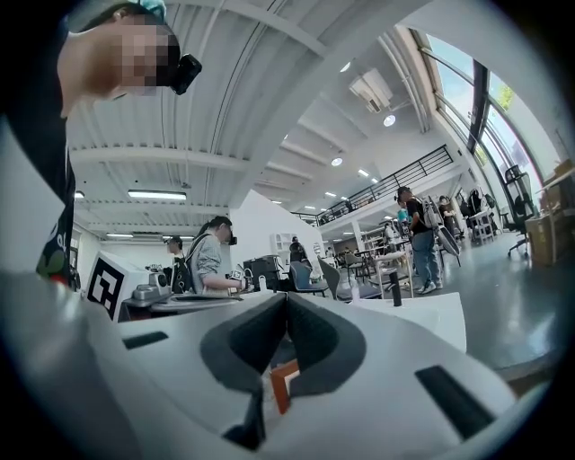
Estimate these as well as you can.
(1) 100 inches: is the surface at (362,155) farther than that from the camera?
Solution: Yes.
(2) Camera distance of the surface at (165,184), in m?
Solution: Its depth is about 2.128 meters.
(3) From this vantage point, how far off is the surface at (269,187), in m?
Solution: Estimated at 8.163 meters.
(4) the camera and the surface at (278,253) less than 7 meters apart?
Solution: Yes.
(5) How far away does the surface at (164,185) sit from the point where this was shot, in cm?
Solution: I'd say 214.3 centimeters.
